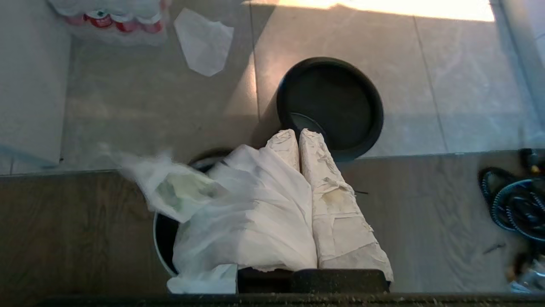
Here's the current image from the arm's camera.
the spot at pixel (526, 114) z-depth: 1008 millimetres
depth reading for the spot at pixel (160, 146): 750 millimetres
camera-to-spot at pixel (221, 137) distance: 786 millimetres
